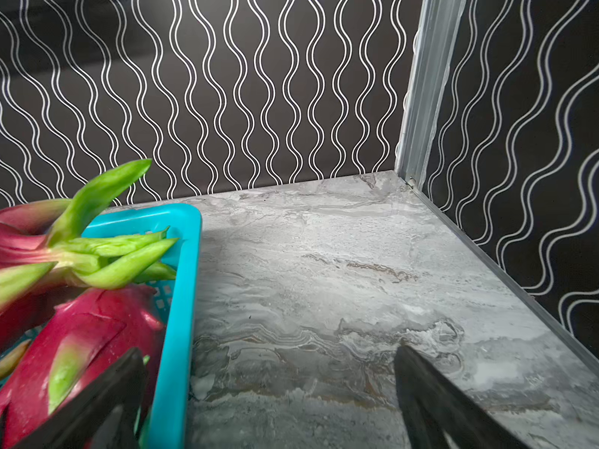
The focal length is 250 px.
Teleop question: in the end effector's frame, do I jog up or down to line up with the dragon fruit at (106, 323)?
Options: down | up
down
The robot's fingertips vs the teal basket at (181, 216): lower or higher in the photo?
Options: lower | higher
lower
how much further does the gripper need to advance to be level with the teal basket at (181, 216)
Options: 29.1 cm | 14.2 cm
14.2 cm
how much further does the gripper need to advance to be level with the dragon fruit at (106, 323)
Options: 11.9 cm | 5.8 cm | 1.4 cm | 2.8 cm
5.8 cm
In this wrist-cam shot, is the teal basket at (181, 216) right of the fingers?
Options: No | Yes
No
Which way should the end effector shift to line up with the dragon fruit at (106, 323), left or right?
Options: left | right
left
